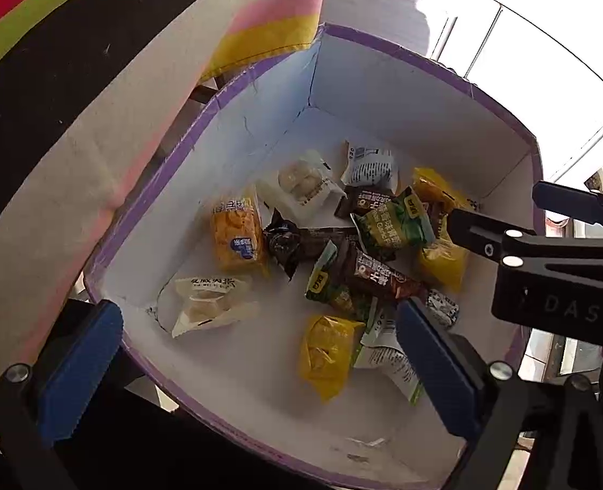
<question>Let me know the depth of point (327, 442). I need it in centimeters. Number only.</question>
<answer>22</answer>
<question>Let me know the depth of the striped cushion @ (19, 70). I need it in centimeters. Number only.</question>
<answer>7</answer>
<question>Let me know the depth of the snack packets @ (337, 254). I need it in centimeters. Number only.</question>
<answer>27</answer>
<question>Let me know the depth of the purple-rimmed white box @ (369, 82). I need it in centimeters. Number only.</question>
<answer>30</answer>
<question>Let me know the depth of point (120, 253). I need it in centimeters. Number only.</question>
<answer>18</answer>
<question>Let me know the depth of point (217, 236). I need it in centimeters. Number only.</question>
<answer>26</answer>
